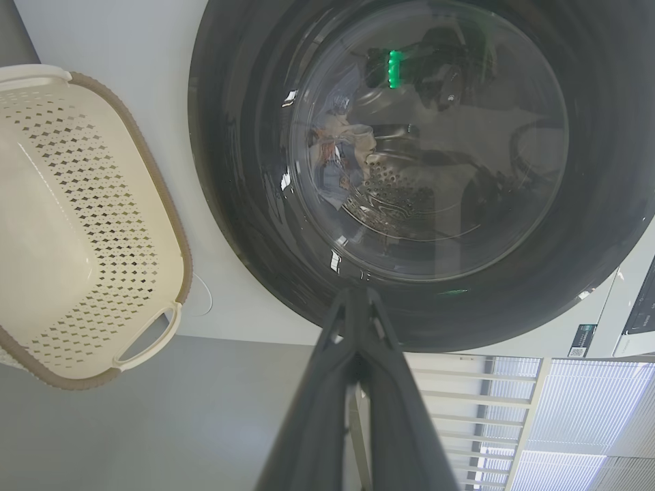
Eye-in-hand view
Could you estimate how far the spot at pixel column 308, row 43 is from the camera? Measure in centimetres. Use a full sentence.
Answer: The range from the camera to the spot at pixel column 308, row 43 is 30.4 cm.
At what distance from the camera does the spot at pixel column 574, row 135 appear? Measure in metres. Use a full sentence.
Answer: The z-distance from the camera to the spot at pixel column 574, row 135 is 0.275 m.
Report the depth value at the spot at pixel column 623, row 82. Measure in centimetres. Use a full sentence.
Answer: The spot at pixel column 623, row 82 has a depth from the camera of 22.8 cm.
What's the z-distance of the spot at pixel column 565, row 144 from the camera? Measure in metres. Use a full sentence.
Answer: The estimated depth of the spot at pixel column 565, row 144 from the camera is 0.283 m.
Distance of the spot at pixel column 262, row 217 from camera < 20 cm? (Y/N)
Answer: N
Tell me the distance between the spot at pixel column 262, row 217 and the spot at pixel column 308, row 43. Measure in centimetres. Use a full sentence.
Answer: The direct distance between the spot at pixel column 262, row 217 and the spot at pixel column 308, row 43 works out to 18.5 cm.
